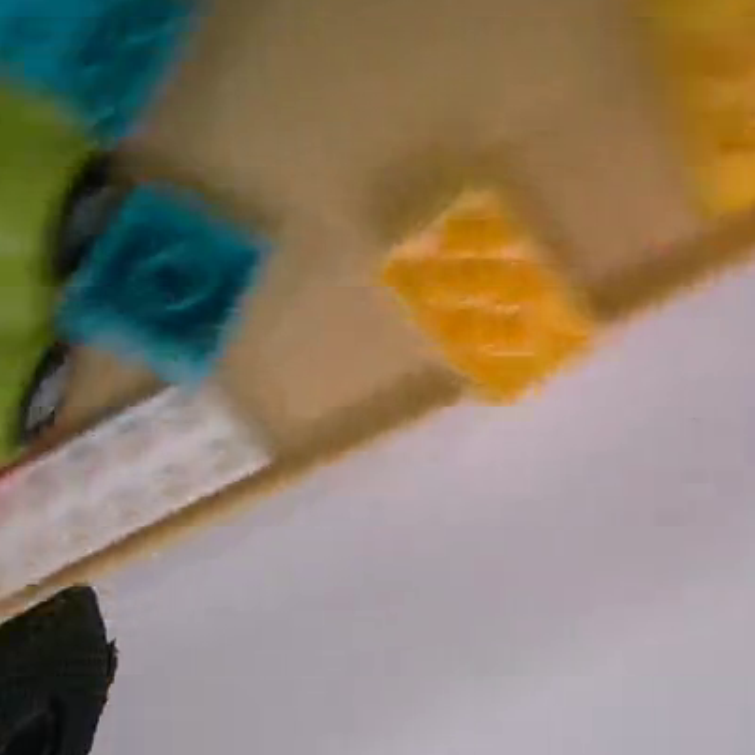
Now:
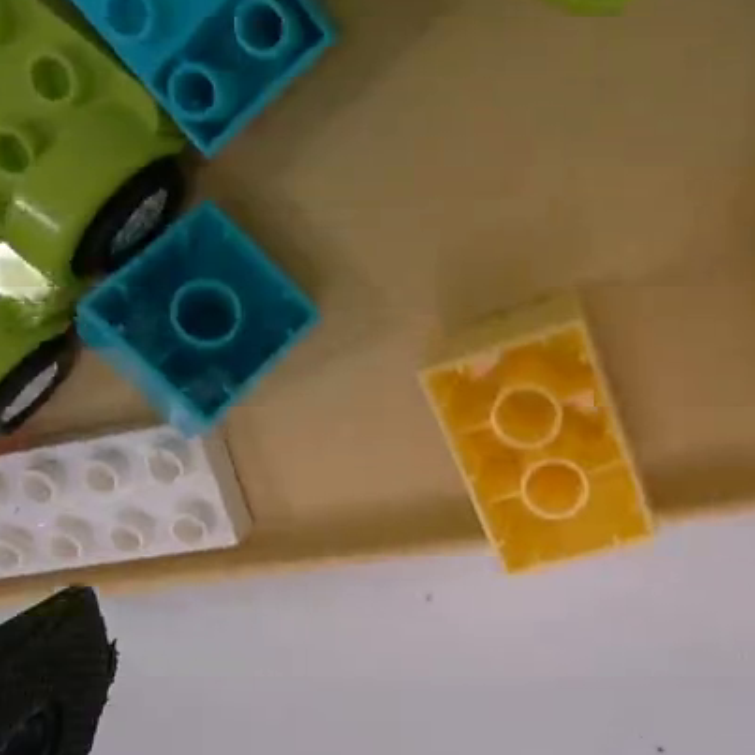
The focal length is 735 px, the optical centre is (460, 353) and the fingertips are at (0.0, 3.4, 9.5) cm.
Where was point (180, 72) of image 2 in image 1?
[82, 76]
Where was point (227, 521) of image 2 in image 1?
[252, 448]
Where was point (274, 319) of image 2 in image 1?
[235, 267]
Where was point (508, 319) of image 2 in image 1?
[433, 205]
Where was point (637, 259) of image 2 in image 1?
[526, 116]
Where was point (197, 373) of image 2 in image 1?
[187, 332]
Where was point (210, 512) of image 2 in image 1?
[233, 446]
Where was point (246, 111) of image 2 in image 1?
[148, 91]
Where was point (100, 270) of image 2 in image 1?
[68, 273]
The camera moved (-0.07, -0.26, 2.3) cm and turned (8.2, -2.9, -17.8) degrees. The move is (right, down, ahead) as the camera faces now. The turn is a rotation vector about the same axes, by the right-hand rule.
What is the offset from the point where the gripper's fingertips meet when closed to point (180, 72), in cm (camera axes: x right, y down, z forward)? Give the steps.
Same point in image 1: (82, 76)
Lens distortion: small
With the camera's turn undone = (82, 76) rotated by (-8.2, 2.9, 17.8) degrees = (224, 106)
Shift in x = 224 - 180 = 44 px
Pixels from centre = 224 - 460 = -236 px
Depth = (focal length · move right - pixels from centre · move ahead) / shift = (735 · (-0.07) - (-236) · 2.3) / 44 = (-51.45 - (-542.8)) / 44 = 491.35 / 44 = 11.2 cm
Right of the camera = (x - centre x) · depth / focal length = (180 - 460) · 11.2 / 735 = -4.3 cm
Down from the camera = (y - centre y) · depth / focal length = (72 - 353) · 11.2 / 735 = -4.3 cm
From the fingertips = (right, down, depth) - fingertips = (-4.3, -4.3, 11.2) - (0.0, 3.4, 9.5) = (-4.3, -7.7, 1.7) cm
Between the fingers? no
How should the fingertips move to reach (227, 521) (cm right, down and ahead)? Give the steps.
Same point in image 1: (252, 448)
Lens distortion: small
With the camera's turn undone = (252, 448) rotated by (-8.2, 2.9, 17.8) degrees = (251, 490)
Shift in y = 490 - 521 = -31 px
Pixels from centre = 490 - 353 = 137 px
Depth = (focal length · move down - pixels from centre · move ahead) / shift = (735 · (-0.26) - 137 · 2.3) / (-31) = (-191.1 - 315.1) / (-31) = -506.2 / (-31) = 16.3 cm
Right of the camera = (x - centre x) · depth / focal length = (227 - 460) · 16.3 / 735 = -5.2 cm
Down from the camera = (y - centre y) · depth / focal length = (521 - 353) · 16.3 / 735 = 3.7 cm
From the fingertips = (right, down, depth) - fingertips = (-5.2, 3.7, 16.3) - (0.0, 3.4, 9.5) = (-5.2, 0.3, 6.8) cm
Between the fingers? no
